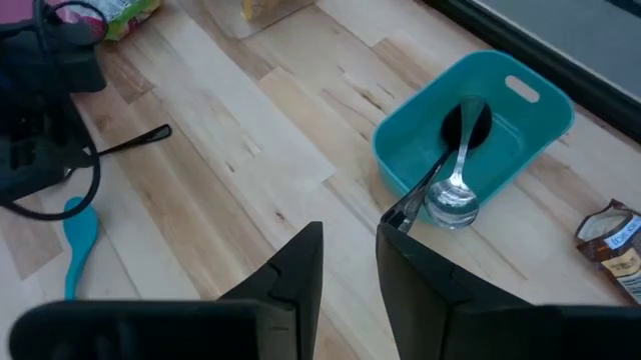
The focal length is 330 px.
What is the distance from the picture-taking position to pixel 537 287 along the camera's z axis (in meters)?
0.268

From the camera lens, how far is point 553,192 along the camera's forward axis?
0.295 m

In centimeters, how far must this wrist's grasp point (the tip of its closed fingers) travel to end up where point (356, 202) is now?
20.4

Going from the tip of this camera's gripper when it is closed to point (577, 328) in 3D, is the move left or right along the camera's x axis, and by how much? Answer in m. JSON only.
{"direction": "right", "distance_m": 0.017}

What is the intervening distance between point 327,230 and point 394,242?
0.221 meters

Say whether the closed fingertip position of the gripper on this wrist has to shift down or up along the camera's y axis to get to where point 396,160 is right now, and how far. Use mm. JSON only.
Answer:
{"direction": "up", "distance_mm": 39}

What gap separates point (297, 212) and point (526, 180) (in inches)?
8.55

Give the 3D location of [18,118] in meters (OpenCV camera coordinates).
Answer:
(-0.235, -0.049, 0.250)

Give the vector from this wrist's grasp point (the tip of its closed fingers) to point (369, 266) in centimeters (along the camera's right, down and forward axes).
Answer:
(3.2, 5.7, 17.9)

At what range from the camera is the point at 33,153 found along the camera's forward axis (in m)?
0.233

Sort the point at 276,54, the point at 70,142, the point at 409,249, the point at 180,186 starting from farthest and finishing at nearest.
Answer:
1. the point at 276,54
2. the point at 180,186
3. the point at 70,142
4. the point at 409,249

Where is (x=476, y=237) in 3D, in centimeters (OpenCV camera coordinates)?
(13.8, 4.9, 28.8)

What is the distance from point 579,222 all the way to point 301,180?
25.3 cm

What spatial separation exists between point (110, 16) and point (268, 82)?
0.694 feet

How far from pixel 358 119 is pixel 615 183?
0.801 feet

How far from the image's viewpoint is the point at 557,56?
33.1cm

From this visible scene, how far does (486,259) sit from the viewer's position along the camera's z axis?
0.919 ft

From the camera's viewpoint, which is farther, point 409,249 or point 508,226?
point 508,226

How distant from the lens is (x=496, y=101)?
1.034ft

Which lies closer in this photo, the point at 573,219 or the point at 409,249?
the point at 409,249

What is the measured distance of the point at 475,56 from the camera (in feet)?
0.952

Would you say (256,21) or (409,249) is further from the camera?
(256,21)

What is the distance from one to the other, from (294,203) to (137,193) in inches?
6.67

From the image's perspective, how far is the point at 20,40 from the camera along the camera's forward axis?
0.238 meters

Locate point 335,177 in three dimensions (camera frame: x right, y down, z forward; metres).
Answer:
(0.014, -0.004, 0.324)

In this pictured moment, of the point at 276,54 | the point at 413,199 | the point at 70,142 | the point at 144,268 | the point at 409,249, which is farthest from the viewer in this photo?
the point at 276,54

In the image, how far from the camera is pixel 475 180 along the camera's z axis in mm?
303
